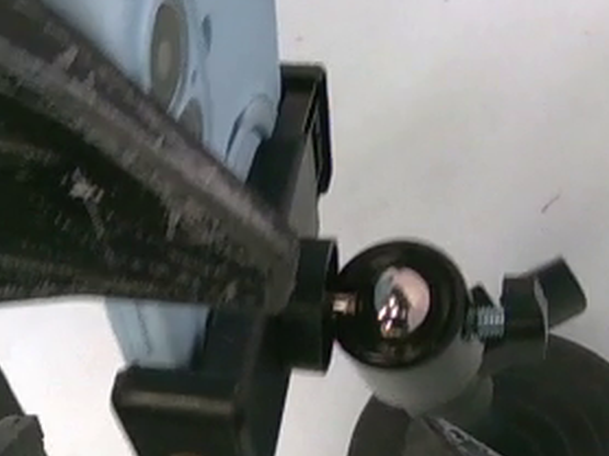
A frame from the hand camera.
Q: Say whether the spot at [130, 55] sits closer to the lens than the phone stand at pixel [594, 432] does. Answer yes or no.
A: yes
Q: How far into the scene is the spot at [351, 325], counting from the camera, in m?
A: Around 0.164 m.
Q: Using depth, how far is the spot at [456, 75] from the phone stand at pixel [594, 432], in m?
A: Approximately 0.171 m.
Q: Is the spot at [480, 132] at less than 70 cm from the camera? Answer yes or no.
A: yes
